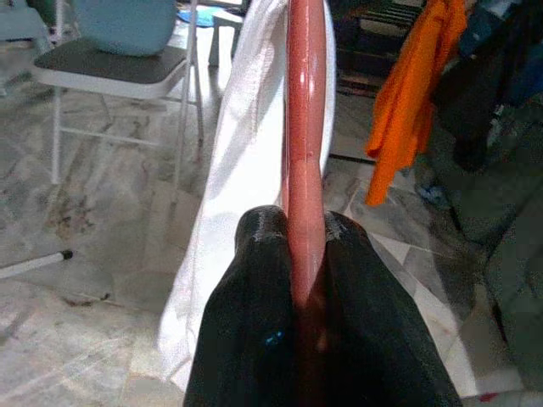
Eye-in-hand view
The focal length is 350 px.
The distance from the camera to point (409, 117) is 96.8 cm.
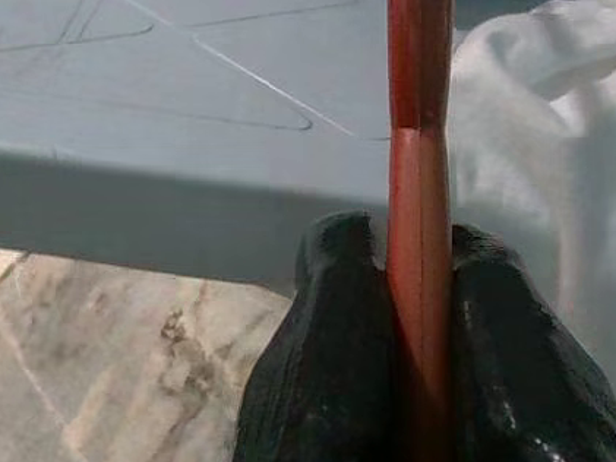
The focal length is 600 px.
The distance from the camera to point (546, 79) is 18.1 cm.
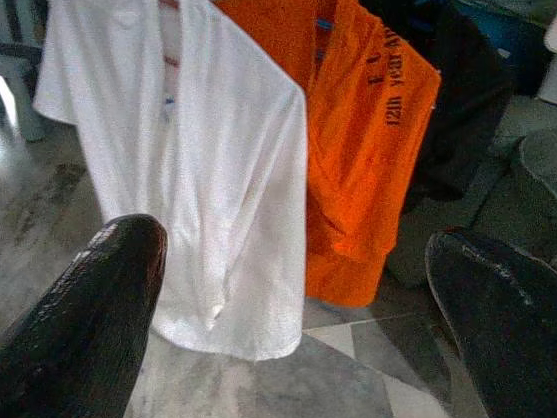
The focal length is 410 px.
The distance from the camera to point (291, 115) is 51.5 cm.
